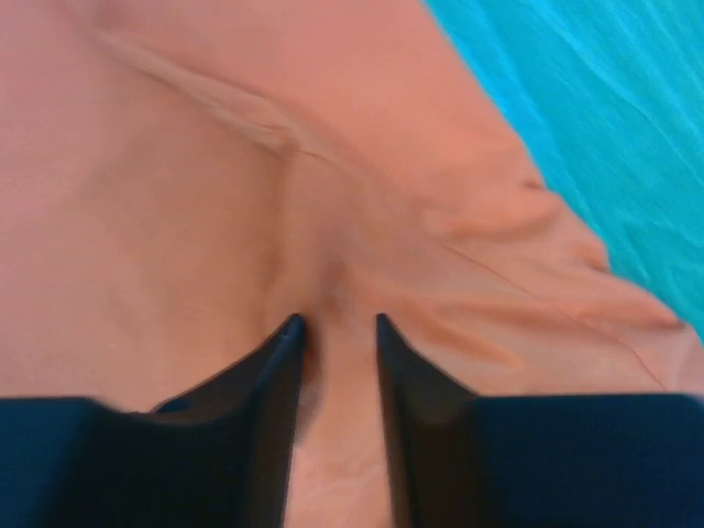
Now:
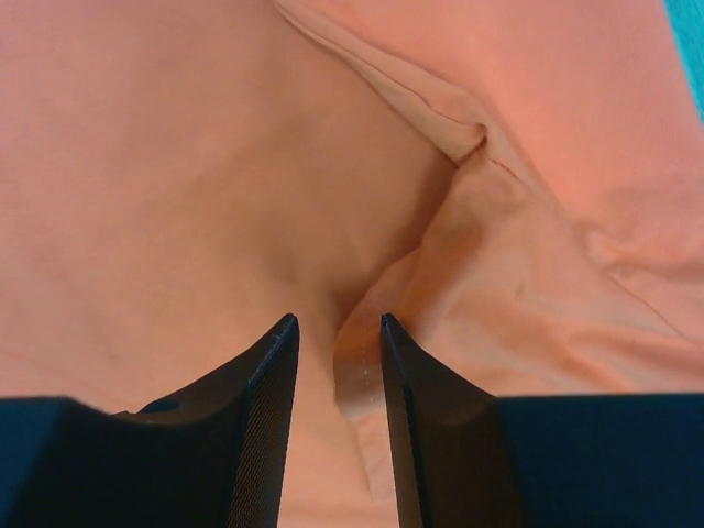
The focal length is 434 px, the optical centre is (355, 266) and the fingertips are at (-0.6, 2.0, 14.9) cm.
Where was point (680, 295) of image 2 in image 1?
[514, 256]
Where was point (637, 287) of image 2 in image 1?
[474, 253]
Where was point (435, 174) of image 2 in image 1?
[270, 173]
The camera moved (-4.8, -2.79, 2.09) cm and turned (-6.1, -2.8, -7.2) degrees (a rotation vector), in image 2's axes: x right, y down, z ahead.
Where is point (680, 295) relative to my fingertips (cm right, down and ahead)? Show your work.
In image 1: (514, 256)
Lens distortion: small
Corrected for the turn = (514, 256) rotated by (6.1, 2.8, 7.2) degrees = (542, 231)
Disparity in x = 542 − 680 = -138 px
Pixels from centre = 542 − 355 = 187 px
Depth = (focal length × move right − pixels from centre × move ahead) / disparity = (434 × (-4.8) − 187 × 2.09) / (-138) = (-2083.2 − 390.83) / (-138) = -2474.03 / (-138) = 17.9 cm
Right of the camera ≈ 13.6 cm
Down from the camera ≈ 1.2 cm
From the fingertips = (right, down, depth) − fingertips = (13.6, 1.2, 17.9) − (-0.6, 2.0, 14.9) = (14.2, -0.8, 3.0) cm
Between the fingers? no
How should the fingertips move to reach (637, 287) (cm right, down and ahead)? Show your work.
In image 1: (474, 253)
Lens distortion: small
Corrected for the turn = (474, 253) rotated by (6.1, 2.8, 7.2) degrees = (502, 223)
Disparity in x = 502 − 637 = -135 px
Pixels from centre = 502 − 355 = 147 px
Depth = (focal length × move right − pixels from centre × move ahead) / disparity = (434 × (-4.8) − 147 × 2.09) / (-135) = (-2083.2 − 307.23) / (-135) = -2390.43 / (-135) = 17.7 cm
Right of the camera ≈ 11.7 cm
Down from the camera ≈ 0.9 cm
From the fingertips = (right, down, depth) − fingertips = (11.7, 0.9, 17.7) − (-0.6, 2.0, 14.9) = (12.3, -1.1, 2.8) cm
Between the fingers? no
